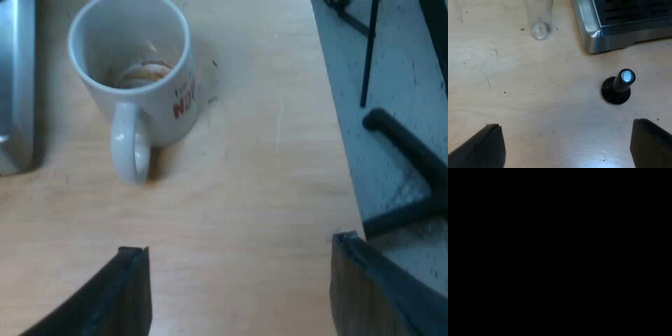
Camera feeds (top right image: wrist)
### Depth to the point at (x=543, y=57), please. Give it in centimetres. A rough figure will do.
around 39 cm

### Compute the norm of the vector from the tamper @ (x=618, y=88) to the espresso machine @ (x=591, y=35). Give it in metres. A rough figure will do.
around 0.10 m

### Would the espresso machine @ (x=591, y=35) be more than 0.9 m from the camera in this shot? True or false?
false

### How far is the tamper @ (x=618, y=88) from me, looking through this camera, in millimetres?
around 327 mm

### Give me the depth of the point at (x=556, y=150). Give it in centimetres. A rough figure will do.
around 33 cm

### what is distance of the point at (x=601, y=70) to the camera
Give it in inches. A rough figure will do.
around 15 in

